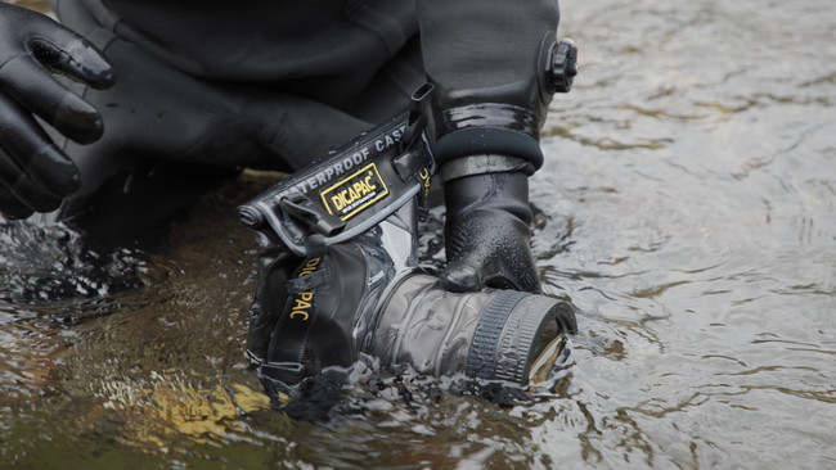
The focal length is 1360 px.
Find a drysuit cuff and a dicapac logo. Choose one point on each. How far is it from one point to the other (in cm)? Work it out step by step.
Drysuit cuff: at (489, 145), depth ≈ 144.1 cm
Dicapac logo: at (355, 193), depth ≈ 132.6 cm
Difference across the image ≈ 14.7 cm
Depth difference = 144.1 - 132.6 = 11.5 cm
Straight-line distance = √(difference across the image² + depth difference²) = √(14.7² + 11.5²) = 18.7 cm
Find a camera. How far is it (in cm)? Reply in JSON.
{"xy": [378, 275], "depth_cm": 132.4}
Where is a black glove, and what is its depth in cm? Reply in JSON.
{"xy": [489, 233], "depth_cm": 139.9}
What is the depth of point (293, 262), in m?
1.253
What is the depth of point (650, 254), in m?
1.629
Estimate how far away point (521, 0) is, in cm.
149.8
